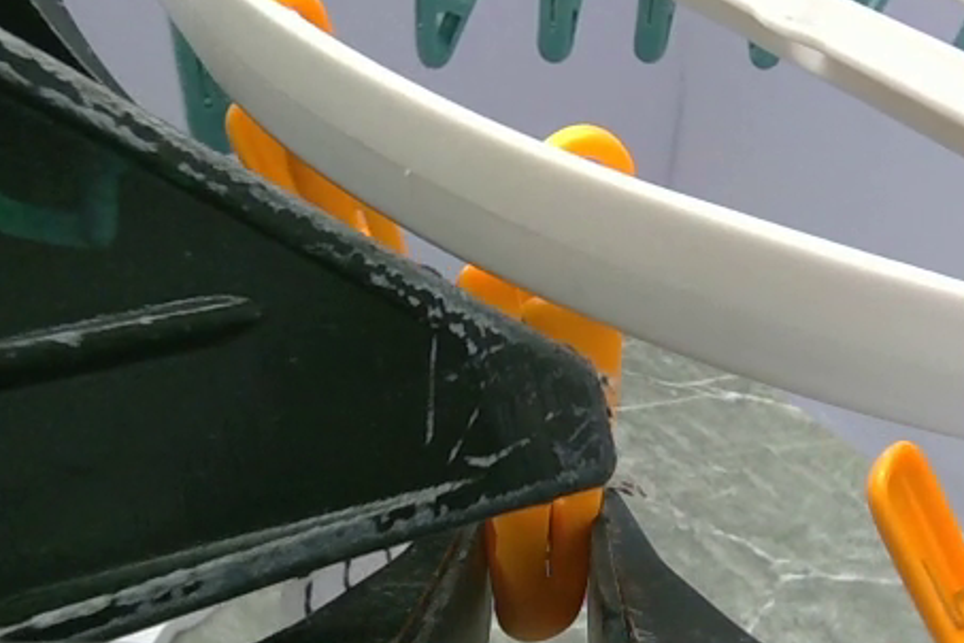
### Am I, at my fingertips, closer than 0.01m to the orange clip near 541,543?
No

